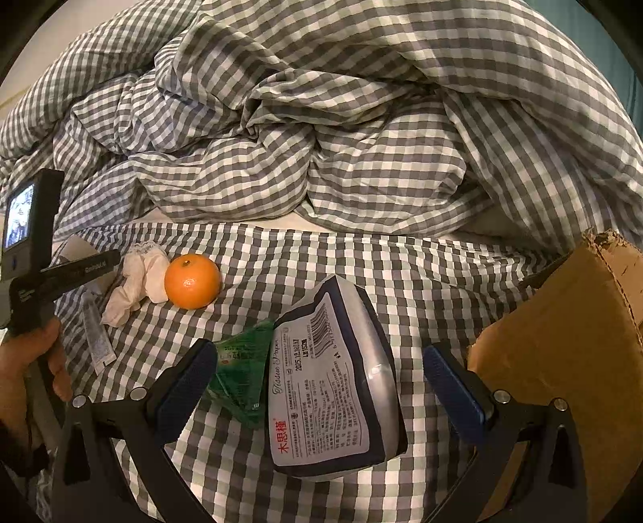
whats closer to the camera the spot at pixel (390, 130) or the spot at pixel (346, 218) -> spot at pixel (390, 130)
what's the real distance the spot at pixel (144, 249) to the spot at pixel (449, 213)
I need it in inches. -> 13.0
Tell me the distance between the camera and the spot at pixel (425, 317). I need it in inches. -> 8.2
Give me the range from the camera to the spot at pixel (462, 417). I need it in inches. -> 2.6
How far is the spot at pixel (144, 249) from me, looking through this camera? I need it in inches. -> 8.4
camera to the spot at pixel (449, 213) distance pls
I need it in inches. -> 9.5
